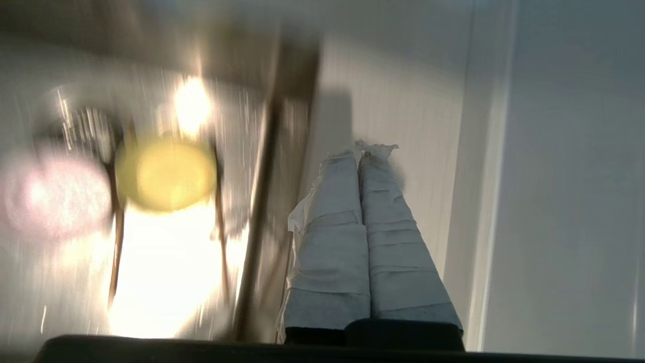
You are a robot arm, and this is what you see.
Operator: the yellow-green bowl at (167, 174) or the spot at (342, 106) nearer to camera
A: the yellow-green bowl at (167, 174) B: the spot at (342, 106)
Robot: B: the spot at (342, 106)
Operator: Given 0.2 metres, is the spot at (56, 306) nearer the camera than that?
A: Yes B: No
Robot: B: No
Operator: Next: depth of the spot at (118, 123) minus depth of the spot at (384, 56).
A: 0.125 metres B: 0.078 metres
Robot: B: 0.078 metres
Operator: Give the depth of the spot at (62, 278) relative to the camera.
A: 0.417 metres B: 0.777 metres C: 1.448 metres D: 0.224 metres
Robot: A: 0.417 metres
Operator: How far does the spot at (131, 81) lie from the point of view of this shot?
A: 0.226 metres B: 0.445 metres
Robot: B: 0.445 metres
Operator: Has the spot at (248, 223) got more than 1.2 metres of space between it and the camera?
A: Yes B: No
Robot: B: No
